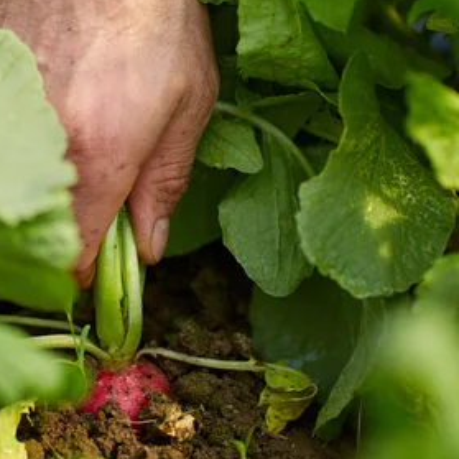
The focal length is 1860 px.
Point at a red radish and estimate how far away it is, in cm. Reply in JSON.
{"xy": [127, 389], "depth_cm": 69.7}
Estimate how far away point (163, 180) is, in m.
0.700
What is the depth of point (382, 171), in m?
0.673
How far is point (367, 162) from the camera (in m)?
0.672
